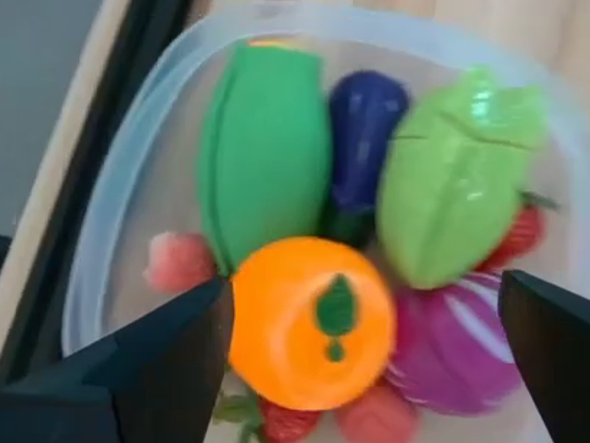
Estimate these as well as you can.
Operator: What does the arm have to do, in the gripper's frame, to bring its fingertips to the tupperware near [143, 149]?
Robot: left by 3.2 inches / up by 0.6 inches / forward by 3.5 inches
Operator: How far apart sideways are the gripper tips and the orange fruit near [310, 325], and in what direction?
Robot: left by 0.5 inches
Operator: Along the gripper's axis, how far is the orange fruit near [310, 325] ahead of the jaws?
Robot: 0.4 inches
